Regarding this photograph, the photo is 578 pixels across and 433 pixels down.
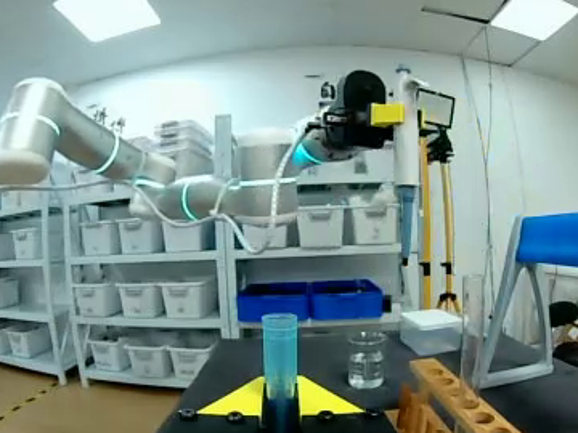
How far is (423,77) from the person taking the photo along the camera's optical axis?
2571 millimetres

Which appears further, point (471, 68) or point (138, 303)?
point (471, 68)

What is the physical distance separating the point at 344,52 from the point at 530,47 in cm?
172.3

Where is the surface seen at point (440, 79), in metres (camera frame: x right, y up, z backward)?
(1.300, 1.221, -2.566)

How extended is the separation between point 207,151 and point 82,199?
0.960 metres

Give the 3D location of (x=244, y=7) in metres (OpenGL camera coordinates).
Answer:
(-0.297, 1.490, -2.051)

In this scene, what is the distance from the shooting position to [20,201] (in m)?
2.134

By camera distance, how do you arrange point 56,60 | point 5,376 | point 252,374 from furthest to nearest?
point 56,60 > point 5,376 > point 252,374

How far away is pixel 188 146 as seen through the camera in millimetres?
2044

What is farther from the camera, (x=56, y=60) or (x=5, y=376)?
(x=56, y=60)

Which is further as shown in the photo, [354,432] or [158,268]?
[158,268]

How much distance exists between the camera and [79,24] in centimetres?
180.5

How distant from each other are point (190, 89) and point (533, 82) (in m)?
3.263

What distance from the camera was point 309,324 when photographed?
73.96 inches

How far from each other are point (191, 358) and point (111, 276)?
1085 millimetres

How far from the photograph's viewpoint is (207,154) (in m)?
2.296

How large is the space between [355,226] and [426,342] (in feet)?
4.361

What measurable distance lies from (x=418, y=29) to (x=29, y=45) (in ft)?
10.106

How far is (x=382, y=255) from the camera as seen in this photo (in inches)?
96.64

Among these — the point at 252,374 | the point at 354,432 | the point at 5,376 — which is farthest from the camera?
the point at 5,376

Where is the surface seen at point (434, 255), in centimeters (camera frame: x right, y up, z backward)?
(110.2, -27.6, -239.5)

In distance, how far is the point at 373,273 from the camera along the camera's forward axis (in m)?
2.451

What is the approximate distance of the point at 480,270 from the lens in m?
2.411
